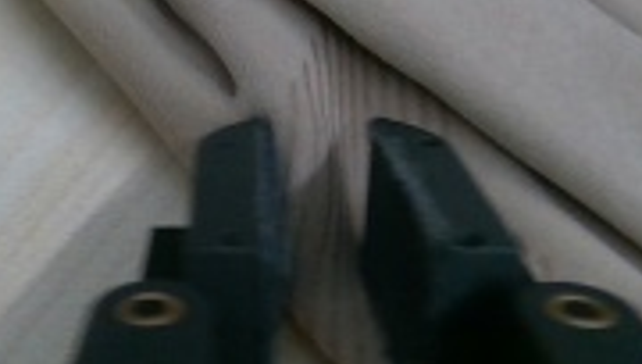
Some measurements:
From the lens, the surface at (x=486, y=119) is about 0.104 m away.
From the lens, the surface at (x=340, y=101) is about 0.104 m away.
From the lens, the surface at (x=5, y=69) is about 0.114 m away.
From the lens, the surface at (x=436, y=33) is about 0.101 m away.
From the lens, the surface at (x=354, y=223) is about 0.100 m away.
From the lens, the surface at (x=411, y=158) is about 0.089 m away.
